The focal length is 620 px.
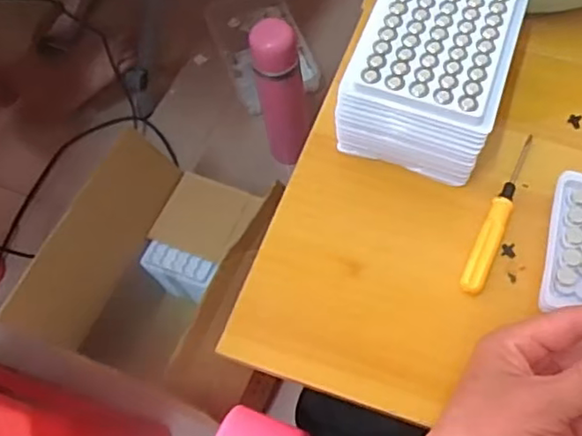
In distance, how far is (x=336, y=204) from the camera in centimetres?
43.8

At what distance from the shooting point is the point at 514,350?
32.7 centimetres

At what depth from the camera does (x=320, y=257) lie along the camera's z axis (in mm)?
420

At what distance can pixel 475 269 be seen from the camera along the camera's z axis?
39.5 cm

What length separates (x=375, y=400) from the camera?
386 mm

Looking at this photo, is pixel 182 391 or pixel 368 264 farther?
pixel 182 391

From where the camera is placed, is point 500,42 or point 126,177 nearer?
point 500,42

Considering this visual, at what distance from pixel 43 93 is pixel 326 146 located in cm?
62.5

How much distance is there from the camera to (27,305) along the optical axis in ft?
2.276

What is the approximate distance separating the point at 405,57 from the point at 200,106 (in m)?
0.669

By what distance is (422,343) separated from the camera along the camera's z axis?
1.304 feet

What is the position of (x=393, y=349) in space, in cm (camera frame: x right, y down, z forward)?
(6.6, 8.2, 39.8)

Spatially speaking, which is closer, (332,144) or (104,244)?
(332,144)

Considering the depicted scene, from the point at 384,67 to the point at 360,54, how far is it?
0.019 m

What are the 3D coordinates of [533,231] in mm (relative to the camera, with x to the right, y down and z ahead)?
(170, 10, 416)

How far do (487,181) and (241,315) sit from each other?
0.192 metres

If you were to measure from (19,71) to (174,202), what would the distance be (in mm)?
286

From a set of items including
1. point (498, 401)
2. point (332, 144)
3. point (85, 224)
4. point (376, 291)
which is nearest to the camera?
point (498, 401)

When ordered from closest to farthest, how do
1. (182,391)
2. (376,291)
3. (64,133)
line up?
1. (376,291)
2. (182,391)
3. (64,133)

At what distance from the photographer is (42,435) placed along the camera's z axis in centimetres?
62.7

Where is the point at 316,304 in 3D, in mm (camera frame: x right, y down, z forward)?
(18, 54, 407)

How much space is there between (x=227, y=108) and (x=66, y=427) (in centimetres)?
52.4

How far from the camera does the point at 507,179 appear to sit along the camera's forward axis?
42.5 cm
